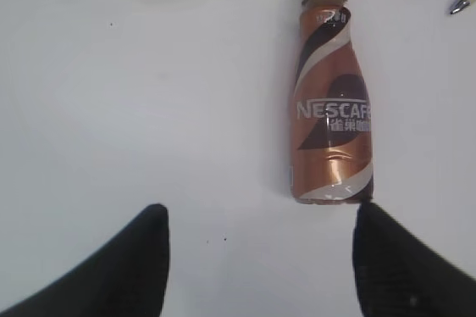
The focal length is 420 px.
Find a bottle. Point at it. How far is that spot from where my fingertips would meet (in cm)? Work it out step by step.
Where the fingertips would meet: pixel (261, 233), depth ≈ 12.0 cm
Bottle: pixel (330, 108), depth ≈ 27.2 cm
Forward = object depth - fingertip depth = 27.2 - 12.0 = 15.2 cm
Right of the fingertips ≈ 4.8 cm
Down from the fingertips ≈ -4.2 cm
Distance = √(forward² + right² + down²) = √(15.2² + 4.8² + (-4.2)²) = 16.5 cm
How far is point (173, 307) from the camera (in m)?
0.299
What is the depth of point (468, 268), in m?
0.338
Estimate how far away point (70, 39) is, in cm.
30.2
